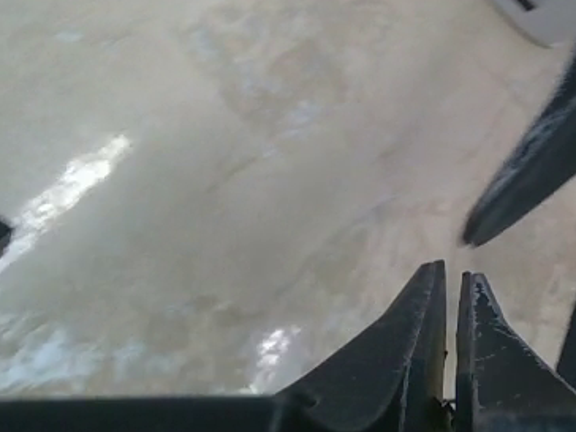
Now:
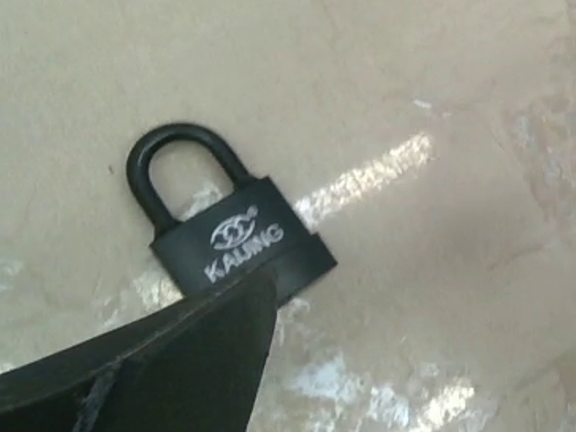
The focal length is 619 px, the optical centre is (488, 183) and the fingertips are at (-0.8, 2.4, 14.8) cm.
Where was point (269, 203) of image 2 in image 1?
out of view
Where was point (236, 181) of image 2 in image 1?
out of view
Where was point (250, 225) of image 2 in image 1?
out of view
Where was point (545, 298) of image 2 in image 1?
[277, 206]
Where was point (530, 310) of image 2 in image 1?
[266, 222]
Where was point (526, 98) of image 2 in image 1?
[194, 12]
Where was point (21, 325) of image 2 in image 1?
out of view
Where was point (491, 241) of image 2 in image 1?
[201, 164]
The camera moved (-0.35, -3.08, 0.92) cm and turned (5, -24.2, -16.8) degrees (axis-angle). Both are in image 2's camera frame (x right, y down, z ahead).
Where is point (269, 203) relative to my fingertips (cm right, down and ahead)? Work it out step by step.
In image 1: out of view, so can't triangulate
Estimated depth: about 24.8 cm
Right of the camera = (x - centre x) * depth / focal length = (269 - 488) * 24.8 / 619 = -8.8 cm
Down from the camera = (y - centre y) * depth / focal length = (203 - 183) * 24.8 / 619 = 0.8 cm
From the fingertips = (right, down, depth) - fingertips = (-8.8, 0.8, 24.8) - (-0.8, 2.4, 14.8) = (-8.0, -1.6, 10.0) cm
Between the fingers? no
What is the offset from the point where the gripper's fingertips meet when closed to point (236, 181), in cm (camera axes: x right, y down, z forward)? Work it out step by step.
In image 1: out of view, so can't triangulate
Estimated depth: about 25.6 cm
Right of the camera = (x - centre x) * depth / focal length = (236 - 488) * 25.6 / 619 = -10.4 cm
Down from the camera = (y - centre y) * depth / focal length = (181 - 183) * 25.6 / 619 = -0.1 cm
From the fingertips = (right, down, depth) - fingertips = (-10.4, -0.1, 25.6) - (-0.8, 2.4, 14.8) = (-9.6, -2.5, 10.8) cm
Between the fingers? no
